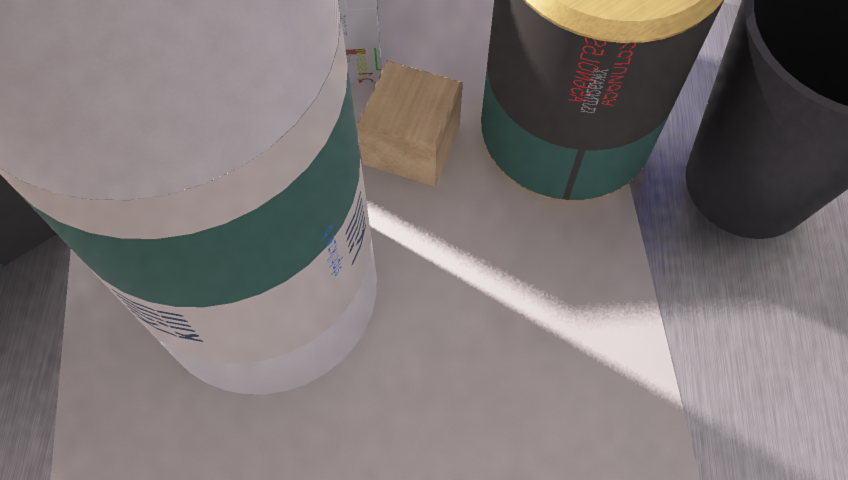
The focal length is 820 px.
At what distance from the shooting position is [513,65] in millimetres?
281

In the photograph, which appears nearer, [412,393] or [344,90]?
[344,90]

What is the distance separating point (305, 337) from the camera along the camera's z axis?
10.52 inches

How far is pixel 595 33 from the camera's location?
0.244m

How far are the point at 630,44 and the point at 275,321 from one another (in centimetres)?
13.5

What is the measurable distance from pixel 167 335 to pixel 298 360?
1.87 inches

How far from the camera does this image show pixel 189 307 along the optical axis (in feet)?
0.728

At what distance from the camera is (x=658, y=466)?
29.5cm

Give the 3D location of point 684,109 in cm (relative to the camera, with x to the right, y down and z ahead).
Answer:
(11.5, -5.7, 36.0)

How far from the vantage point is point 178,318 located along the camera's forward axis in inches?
9.10

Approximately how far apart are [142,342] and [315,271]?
116 mm

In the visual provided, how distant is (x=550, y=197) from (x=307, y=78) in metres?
0.185

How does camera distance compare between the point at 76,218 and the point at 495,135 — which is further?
the point at 495,135

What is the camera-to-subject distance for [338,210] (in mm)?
223

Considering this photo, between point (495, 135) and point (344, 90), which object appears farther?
point (495, 135)

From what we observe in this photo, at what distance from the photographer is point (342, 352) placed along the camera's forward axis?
0.306 meters

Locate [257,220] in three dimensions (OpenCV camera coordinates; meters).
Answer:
(-0.039, -0.005, 0.190)

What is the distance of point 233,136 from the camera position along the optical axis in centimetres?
15.9

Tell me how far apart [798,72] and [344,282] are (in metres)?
0.197

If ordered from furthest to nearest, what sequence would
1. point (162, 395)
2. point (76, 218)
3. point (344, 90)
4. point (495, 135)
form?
1. point (495, 135)
2. point (162, 395)
3. point (344, 90)
4. point (76, 218)

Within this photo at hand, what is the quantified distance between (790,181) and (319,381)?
183mm

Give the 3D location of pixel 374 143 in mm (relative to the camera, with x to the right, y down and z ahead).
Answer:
(-20, -39, 328)

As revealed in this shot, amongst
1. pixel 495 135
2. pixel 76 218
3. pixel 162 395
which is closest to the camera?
pixel 76 218
